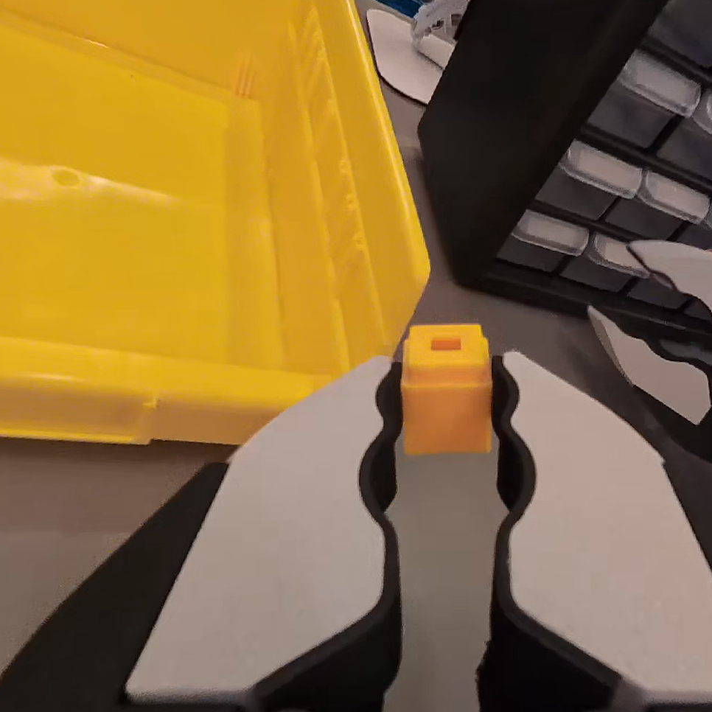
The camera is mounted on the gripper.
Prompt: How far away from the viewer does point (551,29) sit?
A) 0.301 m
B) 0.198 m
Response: A

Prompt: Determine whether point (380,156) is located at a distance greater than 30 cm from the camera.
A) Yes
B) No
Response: B

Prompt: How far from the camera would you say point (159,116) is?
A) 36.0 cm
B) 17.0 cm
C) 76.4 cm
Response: A

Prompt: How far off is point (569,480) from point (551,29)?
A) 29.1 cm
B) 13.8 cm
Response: A

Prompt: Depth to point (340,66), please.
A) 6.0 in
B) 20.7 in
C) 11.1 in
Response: C

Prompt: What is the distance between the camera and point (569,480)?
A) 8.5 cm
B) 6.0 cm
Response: A

